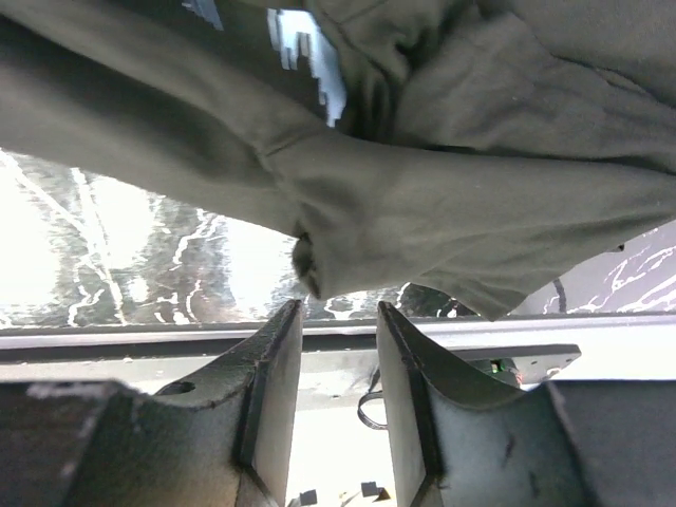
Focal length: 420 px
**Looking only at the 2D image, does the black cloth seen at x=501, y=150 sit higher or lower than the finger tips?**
Higher

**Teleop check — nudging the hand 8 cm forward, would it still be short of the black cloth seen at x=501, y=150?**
Nope

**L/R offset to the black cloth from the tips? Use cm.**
Right 5.8 cm

